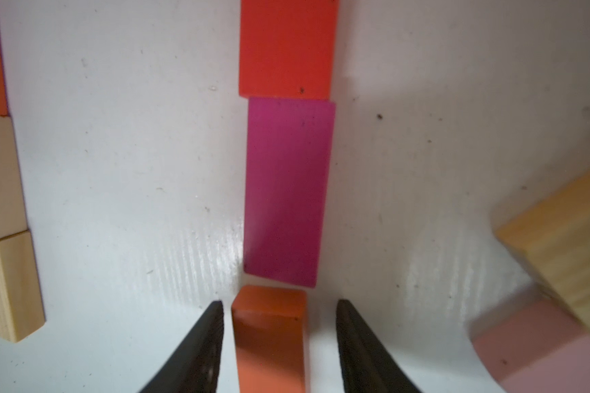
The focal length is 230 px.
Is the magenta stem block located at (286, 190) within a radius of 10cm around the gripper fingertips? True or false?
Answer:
True.
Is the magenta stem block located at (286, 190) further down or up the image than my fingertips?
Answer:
Up.
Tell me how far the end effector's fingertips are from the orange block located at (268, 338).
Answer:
8mm.
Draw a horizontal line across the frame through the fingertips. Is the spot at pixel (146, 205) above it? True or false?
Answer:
True.
